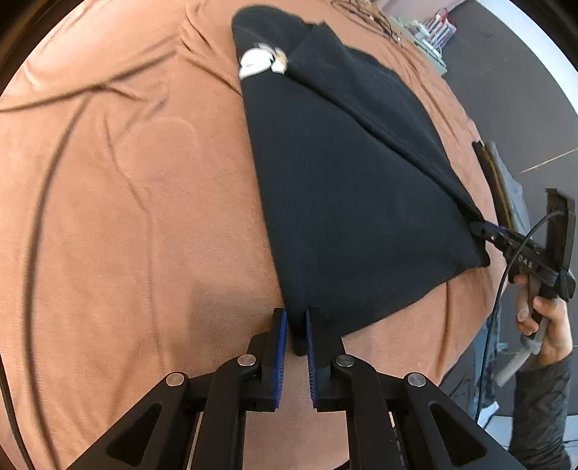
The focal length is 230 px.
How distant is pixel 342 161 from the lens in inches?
6.29

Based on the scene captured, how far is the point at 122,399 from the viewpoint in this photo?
0.07 meters

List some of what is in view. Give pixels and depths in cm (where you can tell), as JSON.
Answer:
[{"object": "white rack", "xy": [435, 50]}, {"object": "black garment", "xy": [350, 181], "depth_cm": 15.8}, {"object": "brown blanket", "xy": [122, 199], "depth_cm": 10.3}]

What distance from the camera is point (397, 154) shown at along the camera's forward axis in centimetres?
19.1

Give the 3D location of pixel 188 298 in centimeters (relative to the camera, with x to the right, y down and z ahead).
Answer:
(-5.0, 3.1, 10.5)

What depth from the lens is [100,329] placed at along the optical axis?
0.262 feet

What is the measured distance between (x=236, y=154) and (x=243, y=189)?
0.03 meters

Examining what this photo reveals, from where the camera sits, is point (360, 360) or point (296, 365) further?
point (296, 365)

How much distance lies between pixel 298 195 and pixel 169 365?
120mm

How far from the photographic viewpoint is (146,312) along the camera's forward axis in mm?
93

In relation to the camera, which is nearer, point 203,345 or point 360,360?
point 360,360

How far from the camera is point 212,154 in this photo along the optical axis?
134 mm

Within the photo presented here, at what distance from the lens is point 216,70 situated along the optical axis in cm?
15.6

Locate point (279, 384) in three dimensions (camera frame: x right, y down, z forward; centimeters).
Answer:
(-0.4, 5.0, 6.7)

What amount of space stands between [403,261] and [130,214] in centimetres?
18.4

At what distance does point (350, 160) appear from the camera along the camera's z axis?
163 millimetres

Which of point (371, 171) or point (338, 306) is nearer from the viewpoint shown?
point (338, 306)

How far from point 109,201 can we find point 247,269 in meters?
0.09
